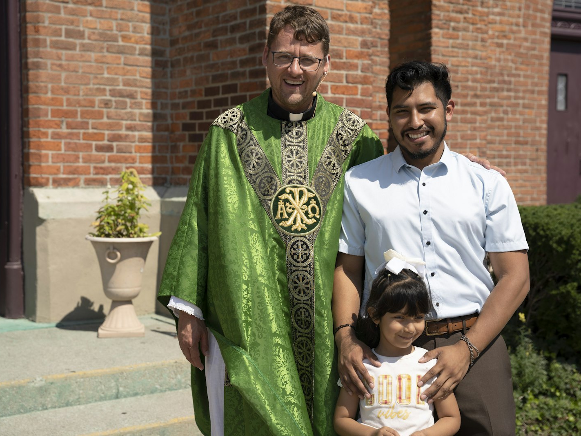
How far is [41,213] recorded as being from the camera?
5224 millimetres

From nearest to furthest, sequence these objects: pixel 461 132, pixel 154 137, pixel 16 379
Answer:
1. pixel 16 379
2. pixel 154 137
3. pixel 461 132

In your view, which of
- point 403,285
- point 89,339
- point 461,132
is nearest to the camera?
point 403,285

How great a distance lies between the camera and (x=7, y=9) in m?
5.33

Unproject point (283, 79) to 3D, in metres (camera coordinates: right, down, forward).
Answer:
(-0.02, -0.52, 2.57)

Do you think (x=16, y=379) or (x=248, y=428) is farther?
(x=16, y=379)

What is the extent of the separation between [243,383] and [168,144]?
3882 mm

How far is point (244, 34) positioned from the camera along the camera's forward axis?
16.8 feet

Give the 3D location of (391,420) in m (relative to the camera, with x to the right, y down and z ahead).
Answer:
(0.34, 0.69, 2.31)

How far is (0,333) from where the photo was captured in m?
4.98

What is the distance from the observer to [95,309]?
5503mm

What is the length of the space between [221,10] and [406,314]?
12.4ft

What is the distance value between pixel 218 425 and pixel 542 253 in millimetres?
3298

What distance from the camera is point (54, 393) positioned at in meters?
3.99

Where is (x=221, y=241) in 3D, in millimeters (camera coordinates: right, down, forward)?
(-252, 86, 2499)

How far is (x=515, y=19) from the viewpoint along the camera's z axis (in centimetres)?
756

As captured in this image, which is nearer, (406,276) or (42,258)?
(406,276)

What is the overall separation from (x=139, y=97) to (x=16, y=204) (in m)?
1.33

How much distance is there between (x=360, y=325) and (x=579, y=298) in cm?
296

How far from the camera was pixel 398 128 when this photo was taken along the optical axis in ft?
7.97

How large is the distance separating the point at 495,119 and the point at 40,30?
4845 millimetres

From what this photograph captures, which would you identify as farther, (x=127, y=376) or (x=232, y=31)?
(x=232, y=31)

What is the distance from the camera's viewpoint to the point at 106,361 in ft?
14.2
